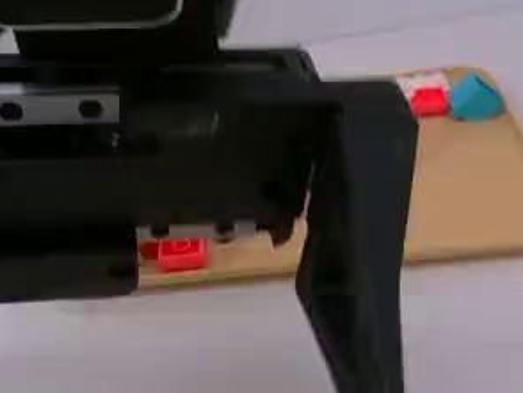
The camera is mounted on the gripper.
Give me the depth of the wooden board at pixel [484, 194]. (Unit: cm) Close to 51.7 cm.
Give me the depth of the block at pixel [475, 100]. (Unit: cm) Close to 59.1 cm.
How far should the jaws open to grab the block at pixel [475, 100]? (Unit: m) That'd be about 0.040 m.
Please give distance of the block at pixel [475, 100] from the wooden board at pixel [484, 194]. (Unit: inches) Approximately 4.5 in.
